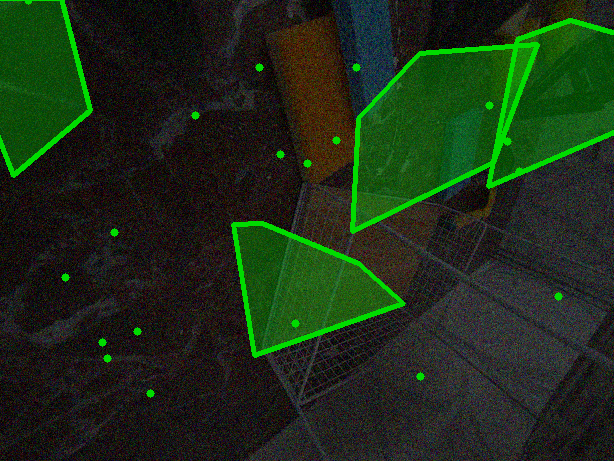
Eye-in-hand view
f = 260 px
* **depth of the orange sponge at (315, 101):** 8.5 in
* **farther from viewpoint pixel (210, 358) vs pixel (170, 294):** Pixel (210, 358)
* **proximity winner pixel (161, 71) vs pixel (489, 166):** Pixel (161, 71)
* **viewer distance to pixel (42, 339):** 7.5 in
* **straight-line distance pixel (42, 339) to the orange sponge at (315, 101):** 10.2 in
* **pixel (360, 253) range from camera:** 13.7 in
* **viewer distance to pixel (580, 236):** 26.3 in
